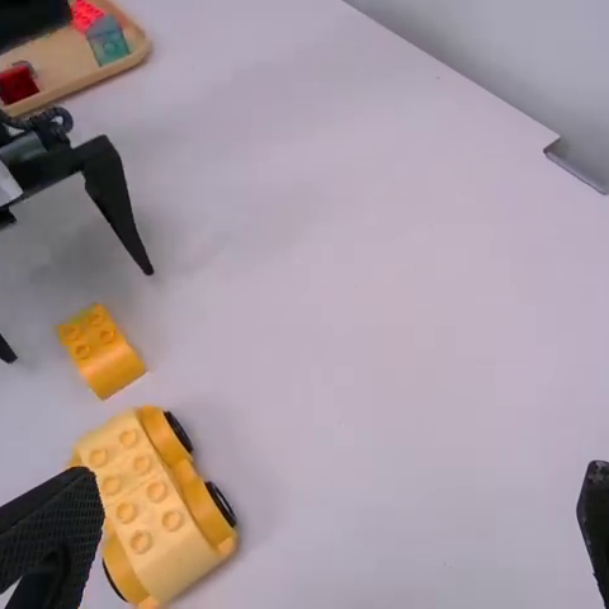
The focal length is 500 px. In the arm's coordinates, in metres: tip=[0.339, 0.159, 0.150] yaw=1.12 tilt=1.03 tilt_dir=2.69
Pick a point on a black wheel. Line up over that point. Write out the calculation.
Black wheel: pixel (222, 504)
Spot straight below the gripper: (341, 578)
Offset right in the picture ~ -0.061 m
Offset up in the picture ~ 0.033 m
Picture right, in the arm's axes = (cos(yaw), sin(yaw)) = (cos(1.12), sin(1.12)) = (0.436, 0.900)
Picture up, in the arm's axes = (-sin(yaw), cos(yaw)) = (-0.900, 0.436)
Move = offset right * picture right + offset up * picture up = -0.061 * (0.436, 0.900) + 0.033 * (-0.900, 0.436) = (-0.056, -0.041) m
Target = tip + move = (0.339, 0.159) + (-0.056, -0.041) = (0.283, 0.118) m
Length of the move = sqrt((-0.056)**2 + (-0.041)**2) = 0.069 m
Lined up before moving (within 0.02 m)? 0.069 >= 0.02, so no
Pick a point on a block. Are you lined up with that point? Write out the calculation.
Block: pixel (109, 364)
Spot straight below the gripper: (341, 578)
Offset right in the picture ~ -0.138 m
Offset up in the picture ~ 0.111 m
Picture right, in the arm's axes = (cos(yaw), sin(yaw)) = (cos(1.12), sin(1.12)) = (0.436, 0.900)
Picture up, in the arm's axes = (-sin(yaw), cos(yaw)) = (-0.900, 0.436)
Move = offset right * picture right + offset up * picture up = -0.138 * (0.436, 0.900) + 0.111 * (-0.900, 0.436) = (-0.160, -0.076) m
Target = tip + move = (0.339, 0.159) + (-0.160, -0.076) = (0.179, 0.083) m
Length of the move = sqrt((-0.160)**2 + (-0.076)**2) = 0.177 m
Lined up (within 0.02 m)? 0.177 >= 0.02, so no
